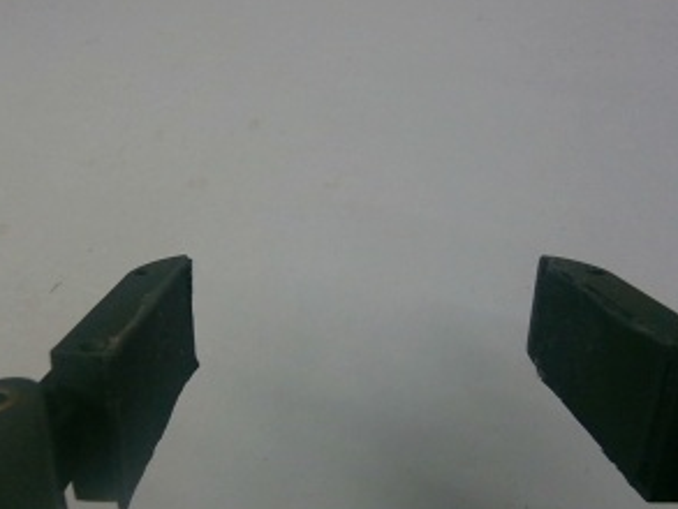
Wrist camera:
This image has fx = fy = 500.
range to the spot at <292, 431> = 15.0 cm
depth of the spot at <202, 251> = 19.7 cm
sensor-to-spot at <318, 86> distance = 26.0 cm
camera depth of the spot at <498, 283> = 17.5 cm
